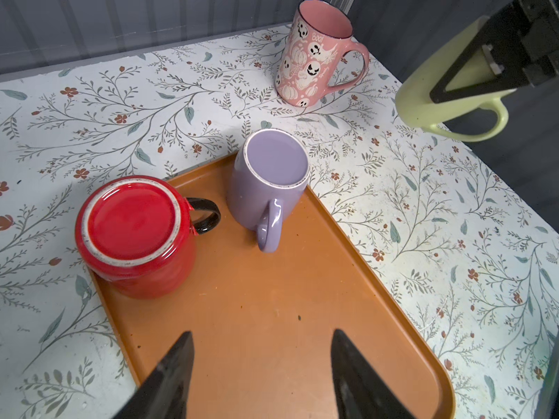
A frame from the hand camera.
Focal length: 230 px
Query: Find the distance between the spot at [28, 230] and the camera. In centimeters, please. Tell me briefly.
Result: The spot at [28, 230] lies at roughly 22.0 cm from the camera.
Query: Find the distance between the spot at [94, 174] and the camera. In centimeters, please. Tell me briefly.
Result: The spot at [94, 174] lies at roughly 26.3 cm from the camera.
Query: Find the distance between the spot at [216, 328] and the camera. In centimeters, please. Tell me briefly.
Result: The spot at [216, 328] lies at roughly 23.6 cm from the camera.
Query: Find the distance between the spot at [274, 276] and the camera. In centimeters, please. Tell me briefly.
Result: The spot at [274, 276] lies at roughly 27.8 cm from the camera.
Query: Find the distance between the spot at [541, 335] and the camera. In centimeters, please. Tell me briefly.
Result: The spot at [541, 335] lies at roughly 37.2 cm from the camera.
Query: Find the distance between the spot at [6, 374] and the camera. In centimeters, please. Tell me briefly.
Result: The spot at [6, 374] lies at roughly 17.6 cm from the camera.
